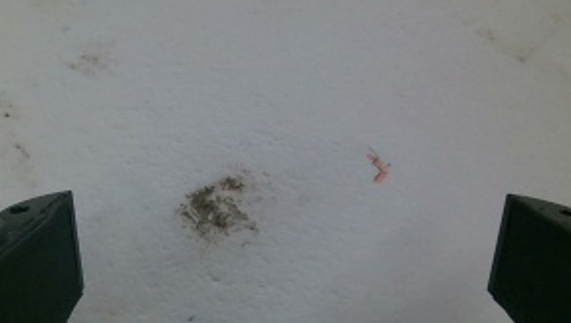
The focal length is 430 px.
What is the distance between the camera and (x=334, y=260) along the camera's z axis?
5.15 inches

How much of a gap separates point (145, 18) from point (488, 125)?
0.139 m

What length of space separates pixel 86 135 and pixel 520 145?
0.155 m

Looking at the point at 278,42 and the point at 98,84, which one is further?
the point at 278,42

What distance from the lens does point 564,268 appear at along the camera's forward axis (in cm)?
8.0

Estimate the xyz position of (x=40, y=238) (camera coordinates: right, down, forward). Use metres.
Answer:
(-0.043, 0.014, 0.071)

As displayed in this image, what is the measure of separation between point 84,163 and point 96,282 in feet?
0.128

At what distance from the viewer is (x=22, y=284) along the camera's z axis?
0.212 feet

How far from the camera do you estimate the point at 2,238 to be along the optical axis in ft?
0.215

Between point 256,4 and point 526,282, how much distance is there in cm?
14.5

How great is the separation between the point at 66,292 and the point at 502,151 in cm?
15.2

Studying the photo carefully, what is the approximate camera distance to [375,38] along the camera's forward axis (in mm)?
186

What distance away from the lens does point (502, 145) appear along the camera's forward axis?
6.59 inches

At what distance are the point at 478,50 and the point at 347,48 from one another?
0.189 feet

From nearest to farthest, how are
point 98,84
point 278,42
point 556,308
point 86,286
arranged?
point 556,308 → point 86,286 → point 98,84 → point 278,42

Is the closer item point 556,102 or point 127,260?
point 127,260

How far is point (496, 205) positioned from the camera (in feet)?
0.502

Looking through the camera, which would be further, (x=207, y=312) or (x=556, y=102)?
(x=556, y=102)

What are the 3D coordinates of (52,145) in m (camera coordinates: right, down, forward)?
(-0.075, -0.005, 0.132)

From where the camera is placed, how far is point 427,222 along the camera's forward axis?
0.144 meters

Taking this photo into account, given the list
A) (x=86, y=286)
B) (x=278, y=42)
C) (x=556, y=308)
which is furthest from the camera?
(x=278, y=42)

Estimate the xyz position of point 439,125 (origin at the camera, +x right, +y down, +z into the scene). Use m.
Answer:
(0.056, -0.013, 0.166)

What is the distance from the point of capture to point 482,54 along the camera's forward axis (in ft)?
0.631
